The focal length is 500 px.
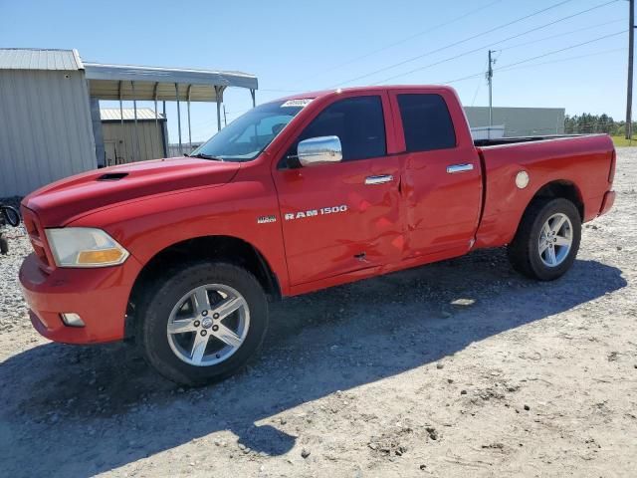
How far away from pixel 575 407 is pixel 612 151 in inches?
141

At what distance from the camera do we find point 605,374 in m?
3.33

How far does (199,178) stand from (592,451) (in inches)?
109

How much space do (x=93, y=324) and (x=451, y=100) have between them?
351 cm

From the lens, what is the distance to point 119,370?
3.71 m

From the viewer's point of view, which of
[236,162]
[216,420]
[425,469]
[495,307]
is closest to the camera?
[425,469]

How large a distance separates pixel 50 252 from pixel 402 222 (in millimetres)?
2558

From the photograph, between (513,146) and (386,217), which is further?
(513,146)

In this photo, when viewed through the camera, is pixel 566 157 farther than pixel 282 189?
Yes

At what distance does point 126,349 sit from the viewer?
409cm

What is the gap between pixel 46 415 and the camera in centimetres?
317

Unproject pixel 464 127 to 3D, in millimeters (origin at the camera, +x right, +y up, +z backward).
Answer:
(1330, 1012, -4586)

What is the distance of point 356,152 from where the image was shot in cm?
394

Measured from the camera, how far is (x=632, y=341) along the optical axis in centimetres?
378

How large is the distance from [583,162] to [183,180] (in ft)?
13.6

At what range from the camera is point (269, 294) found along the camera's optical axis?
12.6 ft

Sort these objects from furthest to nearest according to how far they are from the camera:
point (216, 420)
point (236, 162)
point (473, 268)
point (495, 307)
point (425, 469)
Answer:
point (473, 268)
point (495, 307)
point (236, 162)
point (216, 420)
point (425, 469)

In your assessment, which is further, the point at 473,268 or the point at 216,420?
the point at 473,268

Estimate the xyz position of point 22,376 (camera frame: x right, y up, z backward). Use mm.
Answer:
(-2165, -1008, -3676)

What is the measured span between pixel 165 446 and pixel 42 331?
46.6 inches

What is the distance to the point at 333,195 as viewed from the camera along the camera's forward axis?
3.74 metres

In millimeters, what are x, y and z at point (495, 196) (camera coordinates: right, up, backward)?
(1635, 391, -4652)

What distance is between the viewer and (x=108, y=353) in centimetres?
403
